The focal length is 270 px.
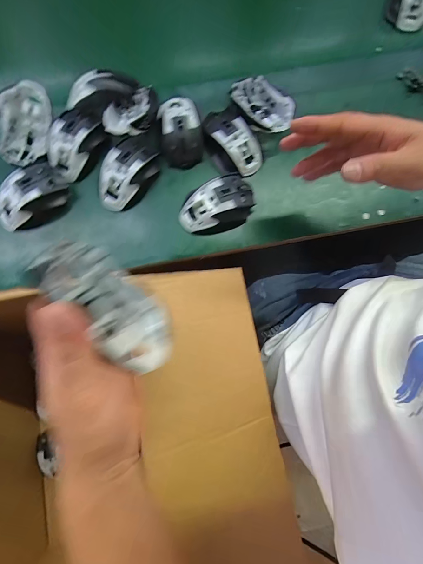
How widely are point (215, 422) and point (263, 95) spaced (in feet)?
1.579

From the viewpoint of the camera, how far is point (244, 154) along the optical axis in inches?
16.21

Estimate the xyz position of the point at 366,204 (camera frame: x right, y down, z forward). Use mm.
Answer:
(242, -121, 413)

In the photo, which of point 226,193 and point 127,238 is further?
point 127,238

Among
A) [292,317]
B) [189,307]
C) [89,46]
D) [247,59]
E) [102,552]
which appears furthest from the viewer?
[89,46]

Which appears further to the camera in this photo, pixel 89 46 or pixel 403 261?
pixel 89 46

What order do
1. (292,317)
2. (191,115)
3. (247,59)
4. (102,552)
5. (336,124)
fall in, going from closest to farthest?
(102,552) < (336,124) < (191,115) < (292,317) < (247,59)

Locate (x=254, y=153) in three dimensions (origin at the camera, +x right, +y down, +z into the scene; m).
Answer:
(0.067, -0.200, 0.412)

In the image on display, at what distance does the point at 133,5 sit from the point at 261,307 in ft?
2.255

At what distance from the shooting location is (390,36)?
0.438 m

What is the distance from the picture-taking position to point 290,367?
384 mm

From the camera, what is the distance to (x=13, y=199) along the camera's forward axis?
378 mm

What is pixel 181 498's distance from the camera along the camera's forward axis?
0.290 metres

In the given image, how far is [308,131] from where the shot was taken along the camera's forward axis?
28.5cm

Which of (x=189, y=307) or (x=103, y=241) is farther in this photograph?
(x=103, y=241)

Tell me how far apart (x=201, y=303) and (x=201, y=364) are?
0.263 ft

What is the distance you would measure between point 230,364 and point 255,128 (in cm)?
35.1

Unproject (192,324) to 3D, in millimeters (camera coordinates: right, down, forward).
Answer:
(-25, 57, 350)

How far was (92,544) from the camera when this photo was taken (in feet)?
0.580

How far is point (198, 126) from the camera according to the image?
0.396 metres

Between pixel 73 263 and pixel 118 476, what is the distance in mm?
167

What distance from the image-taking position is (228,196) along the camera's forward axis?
0.384m

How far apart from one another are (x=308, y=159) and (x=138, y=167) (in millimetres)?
241
